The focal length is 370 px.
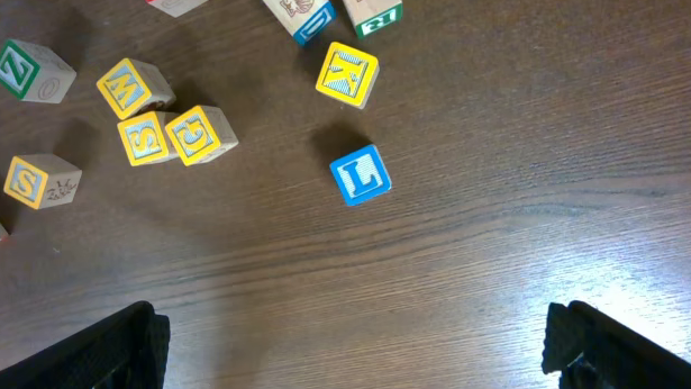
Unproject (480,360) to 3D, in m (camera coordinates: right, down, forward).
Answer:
(0.100, 0.123, 0.272)

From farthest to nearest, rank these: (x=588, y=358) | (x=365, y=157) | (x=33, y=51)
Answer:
(x=33, y=51) → (x=365, y=157) → (x=588, y=358)

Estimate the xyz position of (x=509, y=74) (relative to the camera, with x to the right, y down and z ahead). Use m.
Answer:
(0.107, -0.078, 0.238)

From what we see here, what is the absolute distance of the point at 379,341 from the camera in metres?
0.279

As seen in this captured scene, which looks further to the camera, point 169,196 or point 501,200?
point 169,196

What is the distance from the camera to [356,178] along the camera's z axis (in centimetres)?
22.9

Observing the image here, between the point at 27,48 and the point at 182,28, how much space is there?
4.21 inches

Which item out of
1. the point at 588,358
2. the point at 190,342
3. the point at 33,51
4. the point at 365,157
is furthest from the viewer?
the point at 190,342

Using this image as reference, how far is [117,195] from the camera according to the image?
0.285 metres

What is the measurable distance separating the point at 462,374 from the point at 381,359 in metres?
0.061

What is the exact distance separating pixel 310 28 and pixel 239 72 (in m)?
0.064

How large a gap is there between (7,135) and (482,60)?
1.217 feet

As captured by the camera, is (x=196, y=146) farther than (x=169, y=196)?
No

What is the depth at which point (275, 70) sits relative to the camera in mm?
255

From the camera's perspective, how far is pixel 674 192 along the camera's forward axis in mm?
238

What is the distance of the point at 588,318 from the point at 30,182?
33.4 centimetres

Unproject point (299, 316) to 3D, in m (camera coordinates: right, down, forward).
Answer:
(-0.036, 0.095, 0.283)

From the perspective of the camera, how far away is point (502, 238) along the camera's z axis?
0.255 meters

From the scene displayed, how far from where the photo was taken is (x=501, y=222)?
25.4 centimetres

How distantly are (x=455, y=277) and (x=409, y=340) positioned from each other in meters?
0.060

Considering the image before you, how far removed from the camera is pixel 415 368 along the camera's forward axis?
27.9 centimetres

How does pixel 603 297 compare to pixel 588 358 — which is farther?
pixel 603 297

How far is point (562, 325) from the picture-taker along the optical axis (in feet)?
0.267
